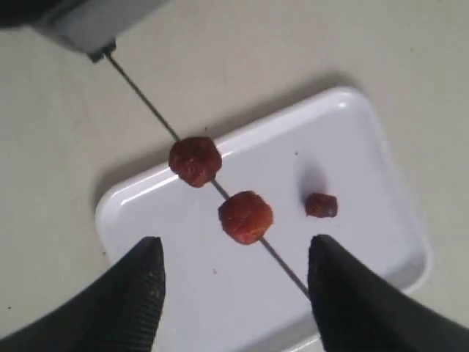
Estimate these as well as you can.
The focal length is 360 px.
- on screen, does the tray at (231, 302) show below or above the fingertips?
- Below
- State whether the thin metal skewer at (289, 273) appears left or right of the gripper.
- Right
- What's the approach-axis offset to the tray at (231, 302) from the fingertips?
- 16 cm
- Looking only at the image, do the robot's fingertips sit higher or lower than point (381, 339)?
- Higher
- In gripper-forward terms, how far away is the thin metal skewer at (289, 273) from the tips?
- 17 cm
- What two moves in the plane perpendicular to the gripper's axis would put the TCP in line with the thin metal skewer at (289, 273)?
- Right by 5 cm and down by 14 cm
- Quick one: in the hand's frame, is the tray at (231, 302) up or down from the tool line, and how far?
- Down by 16 cm
